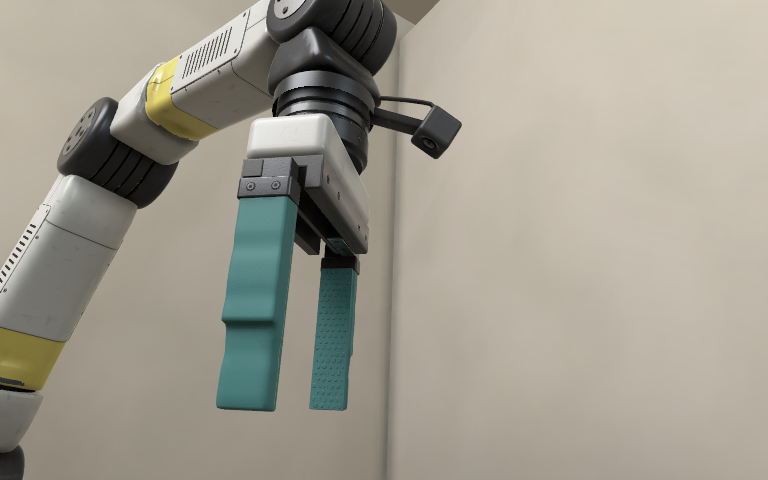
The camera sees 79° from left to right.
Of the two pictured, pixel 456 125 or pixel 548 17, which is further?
pixel 548 17

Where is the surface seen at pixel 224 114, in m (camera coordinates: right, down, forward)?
(-0.152, -0.119, 0.441)

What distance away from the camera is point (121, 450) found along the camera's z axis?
794mm

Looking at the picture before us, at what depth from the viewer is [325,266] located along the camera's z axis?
0.346 meters

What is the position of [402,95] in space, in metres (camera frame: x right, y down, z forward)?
(0.055, -0.433, 1.391)

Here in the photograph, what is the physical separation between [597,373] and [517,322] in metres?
0.174

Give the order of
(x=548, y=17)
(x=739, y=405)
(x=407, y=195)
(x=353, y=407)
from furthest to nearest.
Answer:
(x=407, y=195) > (x=353, y=407) > (x=548, y=17) > (x=739, y=405)

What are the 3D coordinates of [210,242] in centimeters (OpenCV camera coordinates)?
(-36.4, 0.5, 97.3)

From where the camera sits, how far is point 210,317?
93.4 cm

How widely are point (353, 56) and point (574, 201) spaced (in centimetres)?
58.9

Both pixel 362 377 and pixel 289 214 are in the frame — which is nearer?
pixel 289 214

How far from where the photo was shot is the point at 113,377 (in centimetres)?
81.5

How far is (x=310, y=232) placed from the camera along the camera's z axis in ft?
1.075

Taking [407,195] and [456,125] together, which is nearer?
[456,125]

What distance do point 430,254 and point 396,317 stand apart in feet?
0.618

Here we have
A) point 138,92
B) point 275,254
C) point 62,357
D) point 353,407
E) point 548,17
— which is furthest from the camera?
point 353,407

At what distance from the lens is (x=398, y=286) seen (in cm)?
118.8

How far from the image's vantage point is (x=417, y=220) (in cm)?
118.3

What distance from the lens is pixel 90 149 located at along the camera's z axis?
0.491 meters

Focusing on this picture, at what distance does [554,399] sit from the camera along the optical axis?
751mm

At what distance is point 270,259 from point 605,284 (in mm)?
649

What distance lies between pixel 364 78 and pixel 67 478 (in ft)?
2.686

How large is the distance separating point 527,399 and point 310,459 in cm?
47.7
